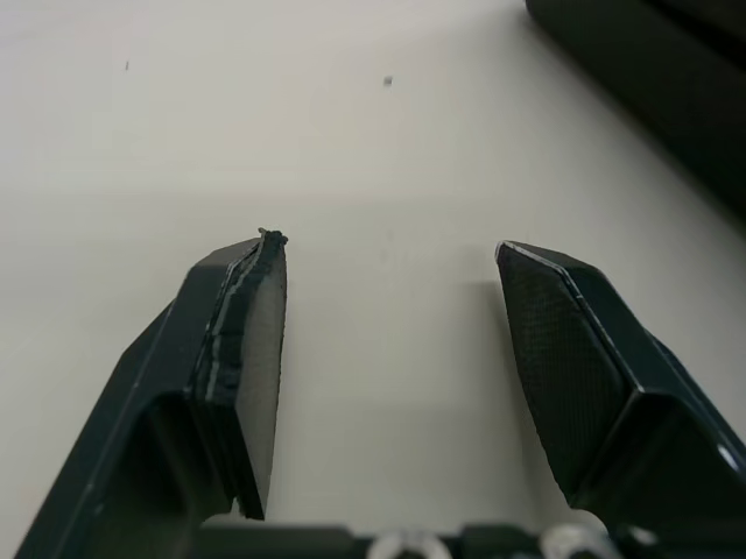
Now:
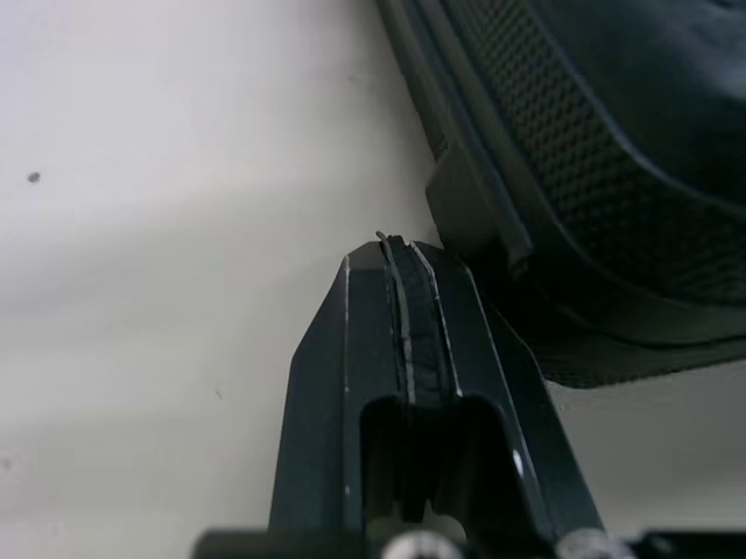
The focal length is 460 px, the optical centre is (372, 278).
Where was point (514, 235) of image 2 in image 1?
moved
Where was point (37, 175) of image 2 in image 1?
[392, 81]
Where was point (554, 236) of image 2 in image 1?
out of view
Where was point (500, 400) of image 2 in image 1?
on the gripper
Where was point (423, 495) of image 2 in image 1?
on the gripper
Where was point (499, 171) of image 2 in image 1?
moved
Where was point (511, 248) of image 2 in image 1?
moved
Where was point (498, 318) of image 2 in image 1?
on the gripper
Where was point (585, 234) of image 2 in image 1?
out of view
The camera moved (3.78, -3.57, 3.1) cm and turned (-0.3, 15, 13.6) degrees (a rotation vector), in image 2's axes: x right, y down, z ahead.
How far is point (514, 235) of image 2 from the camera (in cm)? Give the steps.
Same point in image 1: it moved, so can't triangulate
Depth by eye ≈ 6.5 cm
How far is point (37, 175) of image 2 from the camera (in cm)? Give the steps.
Same point in image 1: (392, 81)
Lens distortion: small
With the camera's turn undone = (392, 81) rotated by (0.3, -15, -13.6) degrees = (221, 86)
Shift in x = 221 - 37 = 184 px
Pixels from centre = 221 - 372 = -151 px
Depth = (focal length · move right - pixels from centre · move ahead) / shift = (460 · 3.78 - (-151) · 3.1) / 184 = (1738.8 - (-468.1)) / 184 = 2206.9 / 184 = 12.0 cm
